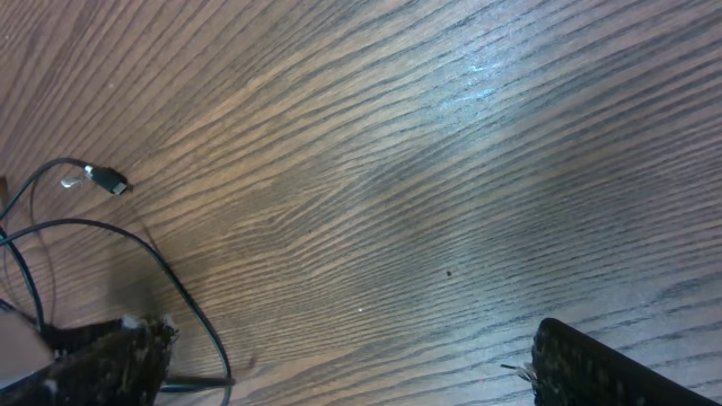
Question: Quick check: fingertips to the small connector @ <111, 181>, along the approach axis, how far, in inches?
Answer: about 6.7 in

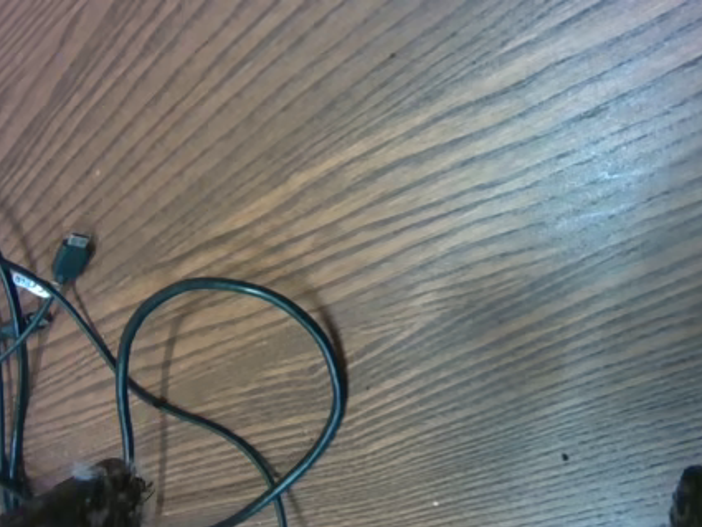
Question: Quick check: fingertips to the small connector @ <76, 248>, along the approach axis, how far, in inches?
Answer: about 7.1 in

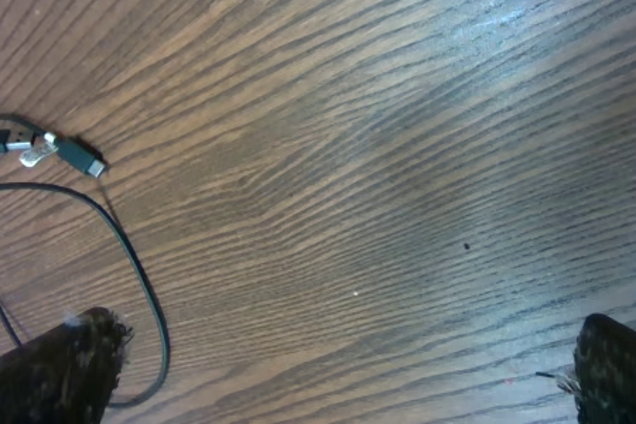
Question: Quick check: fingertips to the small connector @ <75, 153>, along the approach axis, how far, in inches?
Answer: about 6.2 in

